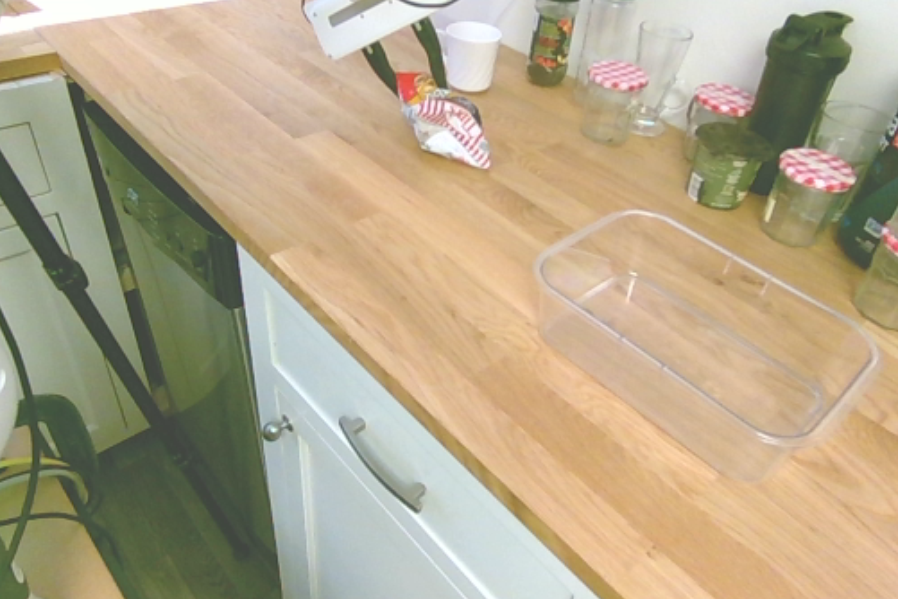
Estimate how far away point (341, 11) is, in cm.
90.5
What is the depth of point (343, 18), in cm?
90.9
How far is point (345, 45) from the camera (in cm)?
92.6
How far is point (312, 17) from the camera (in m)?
0.916
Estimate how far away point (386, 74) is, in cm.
94.2
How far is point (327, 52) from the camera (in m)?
0.939
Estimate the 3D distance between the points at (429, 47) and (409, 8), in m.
0.055
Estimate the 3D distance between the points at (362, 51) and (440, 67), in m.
0.108
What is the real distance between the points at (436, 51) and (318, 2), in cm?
16.5
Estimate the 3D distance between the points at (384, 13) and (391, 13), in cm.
1.0
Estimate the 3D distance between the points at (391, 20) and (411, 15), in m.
0.028
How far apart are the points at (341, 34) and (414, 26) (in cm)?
10.2
